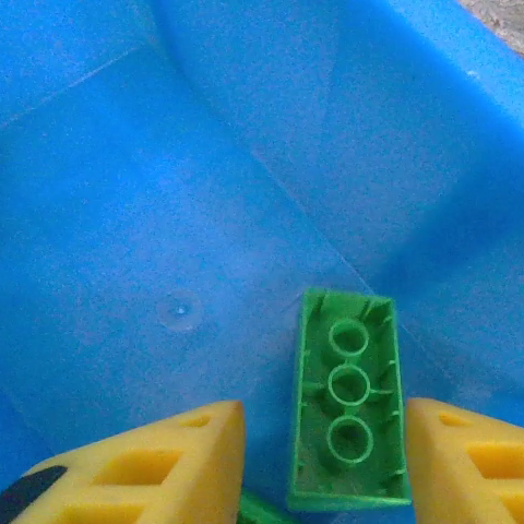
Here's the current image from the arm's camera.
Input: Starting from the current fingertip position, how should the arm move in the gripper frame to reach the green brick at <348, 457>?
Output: right by 0.007 m, down by 0.027 m and forward by 0.014 m
